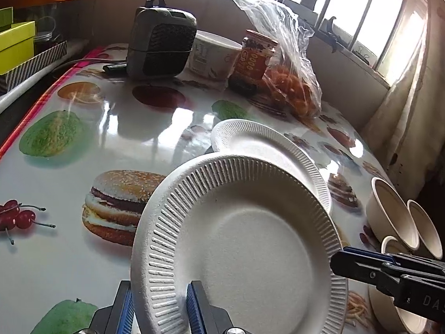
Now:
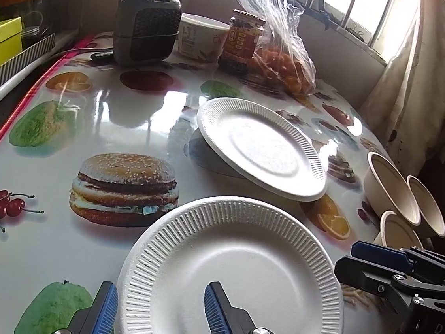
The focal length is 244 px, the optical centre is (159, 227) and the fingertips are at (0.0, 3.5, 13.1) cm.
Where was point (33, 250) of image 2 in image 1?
[44, 266]
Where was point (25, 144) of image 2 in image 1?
[37, 154]
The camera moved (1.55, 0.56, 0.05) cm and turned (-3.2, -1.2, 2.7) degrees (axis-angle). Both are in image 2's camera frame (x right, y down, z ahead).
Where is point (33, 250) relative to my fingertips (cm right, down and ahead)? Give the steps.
Same point in image 1: (44, 266)
Lens distortion: too large to triangulate
Depth by eye ≈ 17.0 cm
Right of the camera ≈ -9.7 cm
Down from the camera ≈ 1.8 cm
Offset = (right, down, depth) − fingertips = (-9.7, 1.8, 17.0) − (0.0, 3.5, 13.1) = (-9.7, -1.7, 3.9) cm
Between the fingers? no
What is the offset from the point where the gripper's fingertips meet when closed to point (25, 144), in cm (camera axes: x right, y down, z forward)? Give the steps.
Same point in image 1: (37, 154)
Lens distortion: too large to triangulate
Depth by eye ≈ 22.3 cm
Right of the camera ≈ -14.3 cm
Down from the camera ≈ -8.9 cm
Offset = (right, down, depth) − fingertips = (-14.3, -8.9, 22.3) − (0.0, 3.5, 13.1) = (-14.3, -12.4, 9.2) cm
Between the fingers? no
